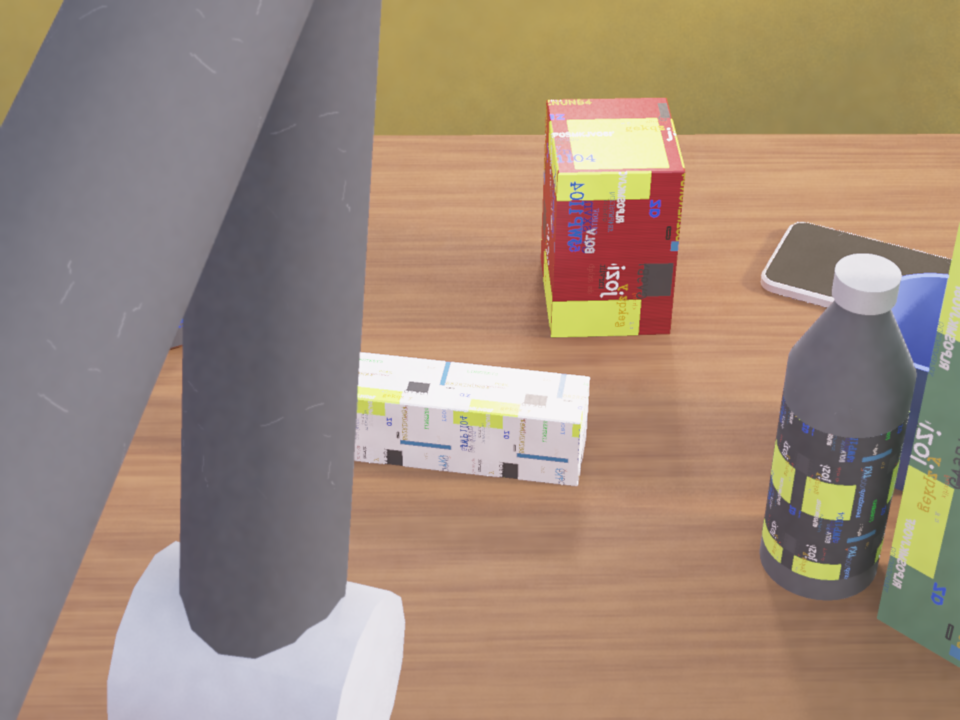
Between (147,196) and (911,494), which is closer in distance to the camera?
(147,196)

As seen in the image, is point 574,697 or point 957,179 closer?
point 574,697

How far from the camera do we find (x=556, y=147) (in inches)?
41.22

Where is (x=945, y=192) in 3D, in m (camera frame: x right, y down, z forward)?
(0.313, -0.112, 1.227)

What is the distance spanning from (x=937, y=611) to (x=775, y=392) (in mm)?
208

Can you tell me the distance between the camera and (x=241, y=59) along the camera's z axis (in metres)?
0.47

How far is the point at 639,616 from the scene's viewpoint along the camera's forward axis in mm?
922

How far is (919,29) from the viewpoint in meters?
1.59

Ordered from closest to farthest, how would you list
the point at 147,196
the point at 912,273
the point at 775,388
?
1. the point at 147,196
2. the point at 775,388
3. the point at 912,273

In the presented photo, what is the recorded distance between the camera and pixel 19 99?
1.522ft

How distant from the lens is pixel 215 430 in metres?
0.61

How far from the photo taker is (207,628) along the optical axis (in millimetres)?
643

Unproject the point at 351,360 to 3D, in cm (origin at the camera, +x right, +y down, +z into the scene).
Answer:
(-4.3, 0.0, 61.3)

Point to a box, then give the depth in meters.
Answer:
(471, 419), 0.978 meters

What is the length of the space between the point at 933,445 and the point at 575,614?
20.1cm

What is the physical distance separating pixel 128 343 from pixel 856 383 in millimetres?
488

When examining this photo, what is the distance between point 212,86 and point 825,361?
0.46 meters

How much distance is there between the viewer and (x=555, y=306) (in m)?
1.08
